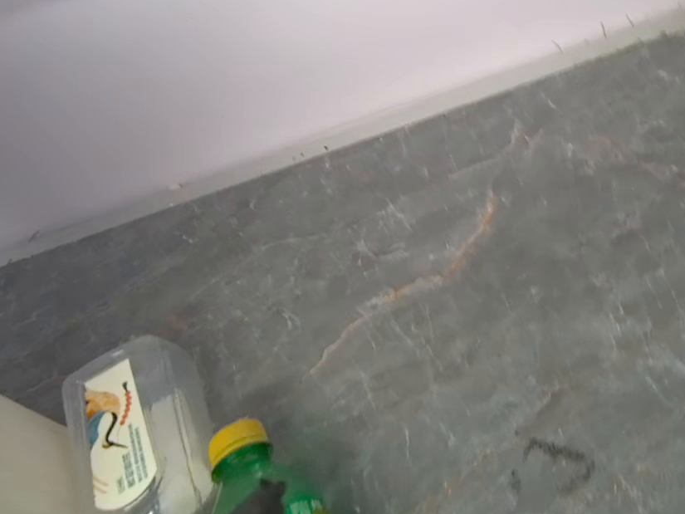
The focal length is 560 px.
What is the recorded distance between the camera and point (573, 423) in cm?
31.9

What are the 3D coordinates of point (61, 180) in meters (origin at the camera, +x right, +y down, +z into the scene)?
(-0.222, -0.065, 0.571)

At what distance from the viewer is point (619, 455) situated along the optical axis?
30.0 cm

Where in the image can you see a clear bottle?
(134, 435)

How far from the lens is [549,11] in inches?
18.16

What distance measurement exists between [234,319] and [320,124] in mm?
182

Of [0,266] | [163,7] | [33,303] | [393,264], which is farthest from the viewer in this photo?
[0,266]

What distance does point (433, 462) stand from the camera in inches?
13.67

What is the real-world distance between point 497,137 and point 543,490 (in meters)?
0.258

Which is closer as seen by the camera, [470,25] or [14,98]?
[470,25]

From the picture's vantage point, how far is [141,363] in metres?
0.392

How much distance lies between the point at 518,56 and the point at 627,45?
0.103 m

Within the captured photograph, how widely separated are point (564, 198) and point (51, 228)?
449 mm

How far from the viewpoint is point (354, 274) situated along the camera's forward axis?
1.441 feet

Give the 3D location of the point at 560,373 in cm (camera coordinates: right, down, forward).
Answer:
(13.5, 7.0, 33.6)

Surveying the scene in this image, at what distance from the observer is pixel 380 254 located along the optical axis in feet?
1.440

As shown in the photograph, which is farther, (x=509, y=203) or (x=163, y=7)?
(x=163, y=7)

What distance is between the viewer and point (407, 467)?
0.353m
